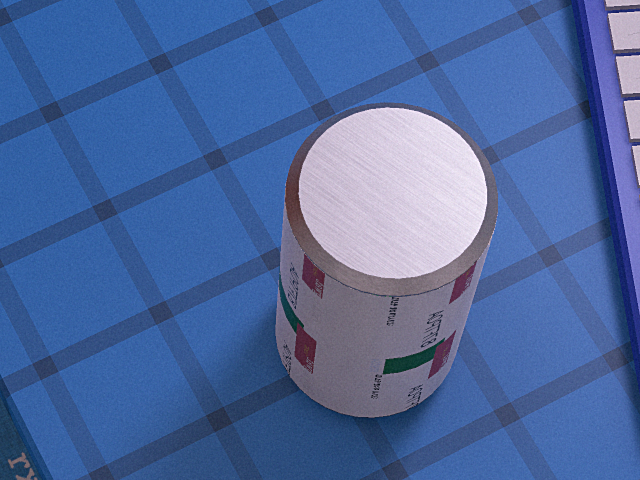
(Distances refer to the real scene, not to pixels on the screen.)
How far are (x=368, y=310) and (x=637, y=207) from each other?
0.160m

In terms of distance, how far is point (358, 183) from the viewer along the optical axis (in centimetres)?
60.6

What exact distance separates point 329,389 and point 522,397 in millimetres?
75

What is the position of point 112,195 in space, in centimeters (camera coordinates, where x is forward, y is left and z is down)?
(73.5, 7.7, -1.7)

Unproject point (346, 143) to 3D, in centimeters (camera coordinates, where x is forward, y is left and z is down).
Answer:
(61.2, -0.8, -3.0)

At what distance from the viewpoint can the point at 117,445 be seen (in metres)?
0.696

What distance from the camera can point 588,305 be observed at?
28.59 inches

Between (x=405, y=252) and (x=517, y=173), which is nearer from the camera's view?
(x=405, y=252)

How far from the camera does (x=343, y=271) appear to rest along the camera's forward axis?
59.6 centimetres

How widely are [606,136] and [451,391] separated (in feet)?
0.376

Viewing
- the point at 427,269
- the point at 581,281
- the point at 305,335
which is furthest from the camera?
the point at 581,281

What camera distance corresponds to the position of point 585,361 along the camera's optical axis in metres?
0.717

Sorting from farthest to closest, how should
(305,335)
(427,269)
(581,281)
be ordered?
(581,281) > (305,335) > (427,269)

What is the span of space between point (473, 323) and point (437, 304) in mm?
111

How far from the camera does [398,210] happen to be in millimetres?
603

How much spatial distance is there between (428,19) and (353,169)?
0.179 m

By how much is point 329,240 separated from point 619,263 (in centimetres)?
16.8

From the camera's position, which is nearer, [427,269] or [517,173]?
[427,269]

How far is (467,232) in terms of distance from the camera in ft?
1.973

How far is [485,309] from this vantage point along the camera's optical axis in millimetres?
724

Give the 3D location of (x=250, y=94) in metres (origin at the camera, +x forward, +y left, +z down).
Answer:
(0.755, 0.027, -0.056)

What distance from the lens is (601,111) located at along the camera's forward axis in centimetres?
74.4
